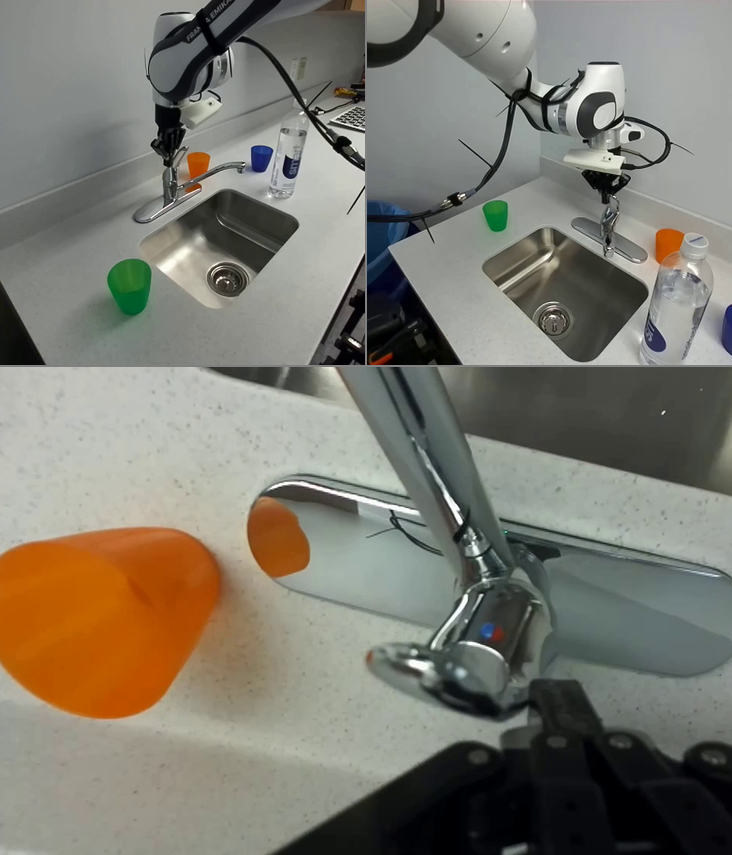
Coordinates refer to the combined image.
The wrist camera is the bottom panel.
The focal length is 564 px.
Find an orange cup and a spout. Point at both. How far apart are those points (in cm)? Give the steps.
Orange cup: at (102, 621), depth ≈ 26.8 cm
Spout: at (431, 460), depth ≈ 18.2 cm
Gap in the image plane ≈ 16.6 cm
Depth gap = 26.8 - 18.2 = 8.6 cm
Total distance = √(gap in the image plane² + depth gap²) = √(16.6² + 8.6²) = 18.7 cm
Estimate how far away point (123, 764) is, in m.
0.316
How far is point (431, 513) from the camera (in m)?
0.205
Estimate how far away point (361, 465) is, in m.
0.268
